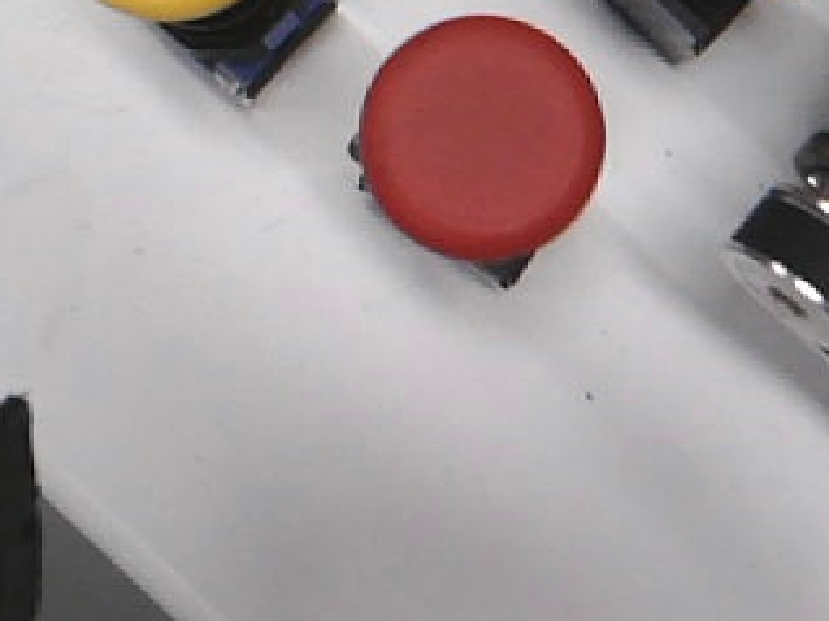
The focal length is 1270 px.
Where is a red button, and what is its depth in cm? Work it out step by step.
Position in the image: (482, 133)
Edge pixels: (396, 53), (569, 225)
Apparent span = √((569 - 396)² + (225 - 53)²) = 244 px
Real span ≈ 3.8 cm
Depth = focal length · real span / apparent span = 1270 · 3.8 / 244 = 19.8 cm
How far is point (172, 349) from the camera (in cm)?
26.0
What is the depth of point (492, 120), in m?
0.195
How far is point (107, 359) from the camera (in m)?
0.259
